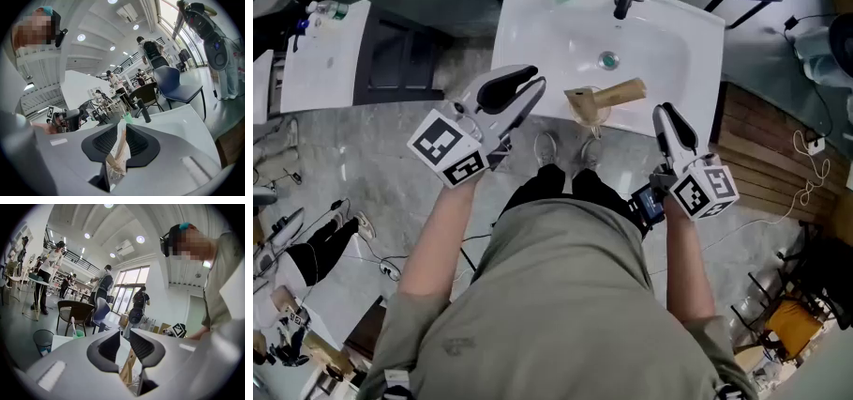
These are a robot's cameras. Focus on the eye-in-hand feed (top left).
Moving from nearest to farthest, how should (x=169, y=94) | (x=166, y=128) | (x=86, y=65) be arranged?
(x=166, y=128)
(x=169, y=94)
(x=86, y=65)

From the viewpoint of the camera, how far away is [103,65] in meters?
6.067

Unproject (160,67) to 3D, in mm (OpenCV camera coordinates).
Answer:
(585, -435, 752)

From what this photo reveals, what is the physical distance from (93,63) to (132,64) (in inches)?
168.06

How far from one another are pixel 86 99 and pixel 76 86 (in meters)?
0.909

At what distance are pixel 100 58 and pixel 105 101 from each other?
5261 millimetres

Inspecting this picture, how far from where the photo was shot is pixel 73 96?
2.325 metres

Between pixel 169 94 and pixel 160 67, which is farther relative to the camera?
pixel 160 67

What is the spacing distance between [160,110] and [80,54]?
6.840m

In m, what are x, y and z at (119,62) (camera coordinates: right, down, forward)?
(-0.412, -3.740, 5.945)

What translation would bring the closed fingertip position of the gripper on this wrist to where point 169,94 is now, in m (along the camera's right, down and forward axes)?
(0.620, -0.077, 0.543)

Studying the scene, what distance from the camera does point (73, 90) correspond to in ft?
7.989

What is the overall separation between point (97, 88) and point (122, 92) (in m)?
2.785

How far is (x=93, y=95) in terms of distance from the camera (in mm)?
3476

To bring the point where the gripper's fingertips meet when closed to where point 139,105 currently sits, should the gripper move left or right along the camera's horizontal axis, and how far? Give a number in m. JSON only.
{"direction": "right", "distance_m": 0.116}

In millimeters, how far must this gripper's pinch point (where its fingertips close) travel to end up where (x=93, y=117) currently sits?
1033

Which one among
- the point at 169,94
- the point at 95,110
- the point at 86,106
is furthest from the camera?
the point at 86,106

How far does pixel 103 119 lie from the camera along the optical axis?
6.209 ft

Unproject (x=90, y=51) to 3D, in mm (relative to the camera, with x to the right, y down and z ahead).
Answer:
(-3015, -4199, 4195)

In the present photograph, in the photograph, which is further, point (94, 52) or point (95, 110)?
point (94, 52)

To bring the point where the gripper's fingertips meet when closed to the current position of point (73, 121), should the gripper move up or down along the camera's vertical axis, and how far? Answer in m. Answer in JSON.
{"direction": "down", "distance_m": 0.068}

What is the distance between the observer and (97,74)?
6713 mm

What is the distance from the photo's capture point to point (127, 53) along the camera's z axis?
5.166 m

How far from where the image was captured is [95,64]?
225.52 inches

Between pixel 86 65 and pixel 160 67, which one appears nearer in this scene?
pixel 160 67

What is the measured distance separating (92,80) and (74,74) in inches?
50.82

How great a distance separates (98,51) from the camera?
4.682 metres
